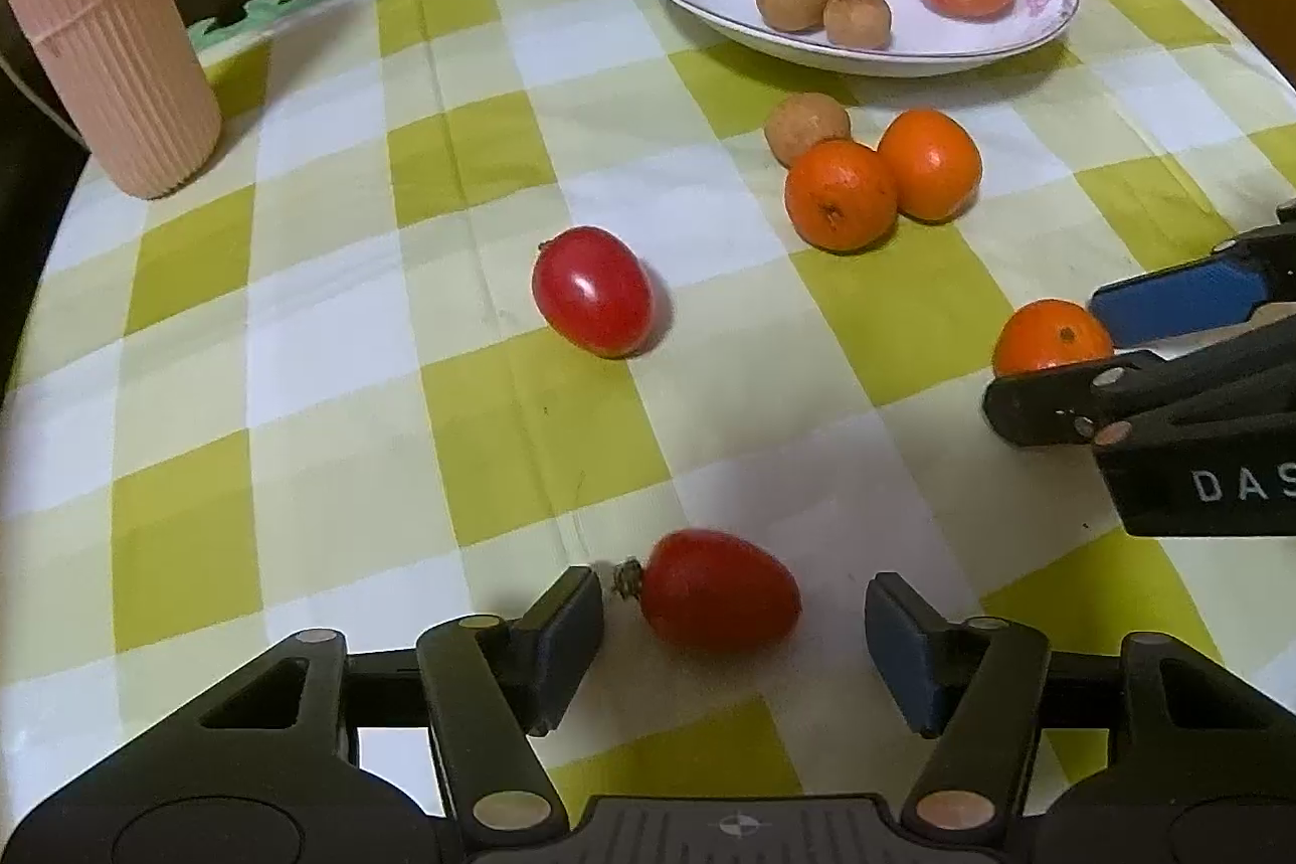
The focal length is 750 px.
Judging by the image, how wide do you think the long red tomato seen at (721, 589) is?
3.5 cm.
